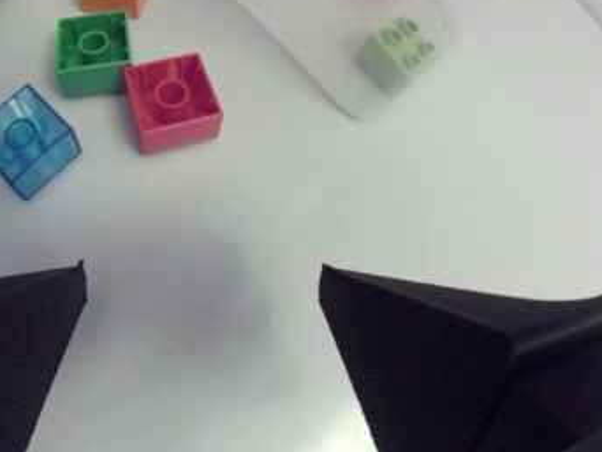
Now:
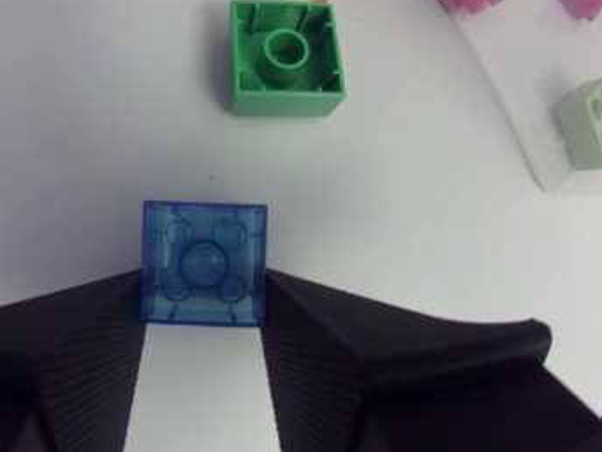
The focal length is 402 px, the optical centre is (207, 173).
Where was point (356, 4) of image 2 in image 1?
[162, 16]
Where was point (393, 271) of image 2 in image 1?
[204, 196]
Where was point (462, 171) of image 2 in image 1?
[261, 116]
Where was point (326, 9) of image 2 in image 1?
[122, 14]
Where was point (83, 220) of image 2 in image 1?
out of view
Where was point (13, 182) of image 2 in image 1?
out of view
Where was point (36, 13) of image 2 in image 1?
out of view
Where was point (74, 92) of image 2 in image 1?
out of view
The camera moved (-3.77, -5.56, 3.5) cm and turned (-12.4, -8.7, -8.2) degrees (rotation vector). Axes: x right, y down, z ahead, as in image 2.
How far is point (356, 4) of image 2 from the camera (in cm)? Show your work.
Match in image 1: (162, 16)
Lens distortion: too large to triangulate
Estimated depth ≈ 13.6 cm
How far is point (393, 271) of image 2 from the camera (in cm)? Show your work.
Match in image 1: (204, 196)
Lens distortion: too large to triangulate
Estimated depth ≈ 11.9 cm
